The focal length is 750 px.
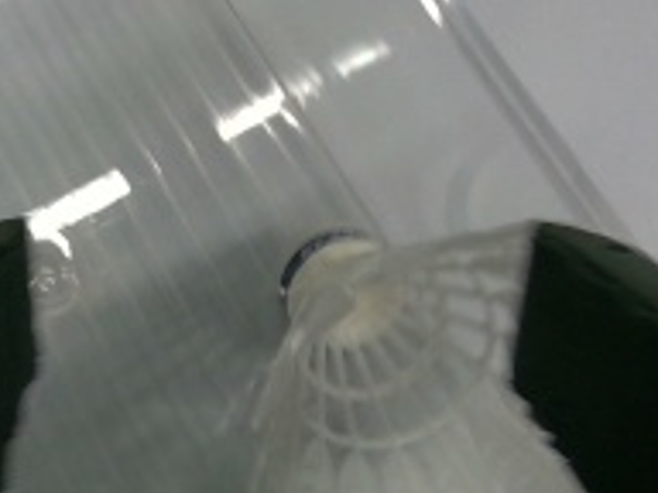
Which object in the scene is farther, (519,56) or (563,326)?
(519,56)

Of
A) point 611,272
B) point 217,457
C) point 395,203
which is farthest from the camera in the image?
point 395,203

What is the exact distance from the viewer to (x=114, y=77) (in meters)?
0.189

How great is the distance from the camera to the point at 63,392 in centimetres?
16.6

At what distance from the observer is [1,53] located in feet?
0.604

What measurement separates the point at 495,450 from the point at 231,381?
6.4 centimetres

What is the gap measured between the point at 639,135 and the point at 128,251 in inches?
5.46

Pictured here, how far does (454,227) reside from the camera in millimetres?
195

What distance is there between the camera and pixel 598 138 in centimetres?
21.0

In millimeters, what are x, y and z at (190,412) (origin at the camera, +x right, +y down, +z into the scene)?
(-33, 39, 171)

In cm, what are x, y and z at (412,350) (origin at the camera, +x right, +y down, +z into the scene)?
(1.9, 2.5, 18.4)

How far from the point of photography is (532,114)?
209 mm

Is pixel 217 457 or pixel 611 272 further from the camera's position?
pixel 217 457

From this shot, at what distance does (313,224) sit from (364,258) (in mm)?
15

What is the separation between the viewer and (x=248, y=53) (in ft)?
0.647

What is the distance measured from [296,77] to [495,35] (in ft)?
0.187

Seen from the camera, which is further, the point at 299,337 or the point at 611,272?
the point at 299,337

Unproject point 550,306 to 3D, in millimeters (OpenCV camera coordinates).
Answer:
(26, 7, 97)

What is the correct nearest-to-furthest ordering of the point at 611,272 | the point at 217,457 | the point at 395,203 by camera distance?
the point at 611,272 → the point at 217,457 → the point at 395,203

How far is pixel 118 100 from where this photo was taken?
0.615 feet

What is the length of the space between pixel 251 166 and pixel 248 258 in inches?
0.96

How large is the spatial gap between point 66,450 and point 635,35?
0.187 meters

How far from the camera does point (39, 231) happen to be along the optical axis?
17.5 cm
